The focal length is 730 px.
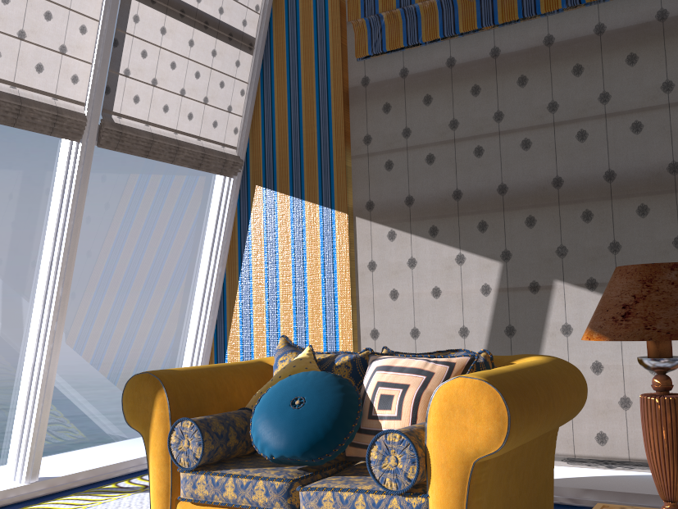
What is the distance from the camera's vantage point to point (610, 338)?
2.04 metres

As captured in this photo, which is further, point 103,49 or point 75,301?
point 75,301

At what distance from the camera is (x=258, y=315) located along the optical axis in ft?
18.2

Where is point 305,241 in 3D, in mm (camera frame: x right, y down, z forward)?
(-247, -97, 5364)

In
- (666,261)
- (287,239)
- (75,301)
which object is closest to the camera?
(666,261)

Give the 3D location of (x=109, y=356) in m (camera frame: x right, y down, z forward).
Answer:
(-8.89, 3.94, 28.36)

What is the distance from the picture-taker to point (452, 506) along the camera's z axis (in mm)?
2401

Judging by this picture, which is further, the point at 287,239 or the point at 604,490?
the point at 287,239

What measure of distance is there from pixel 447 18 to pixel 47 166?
83.2ft

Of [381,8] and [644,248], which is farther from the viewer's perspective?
[381,8]

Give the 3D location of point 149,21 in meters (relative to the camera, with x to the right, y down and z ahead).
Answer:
(-1.22, -1.51, 4.72)

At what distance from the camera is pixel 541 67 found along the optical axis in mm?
4544

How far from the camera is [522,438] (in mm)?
2470

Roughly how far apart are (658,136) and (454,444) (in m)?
2.63

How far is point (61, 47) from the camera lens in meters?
4.22

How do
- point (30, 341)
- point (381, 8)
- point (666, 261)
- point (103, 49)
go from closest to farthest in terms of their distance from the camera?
point (666, 261), point (103, 49), point (381, 8), point (30, 341)

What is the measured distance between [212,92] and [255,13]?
0.75 meters

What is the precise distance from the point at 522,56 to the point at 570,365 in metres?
2.31

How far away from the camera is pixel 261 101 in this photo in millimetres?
5654

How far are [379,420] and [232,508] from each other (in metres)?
0.71

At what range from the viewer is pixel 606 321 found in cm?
208

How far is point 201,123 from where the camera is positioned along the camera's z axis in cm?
527

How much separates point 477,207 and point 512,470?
232 cm
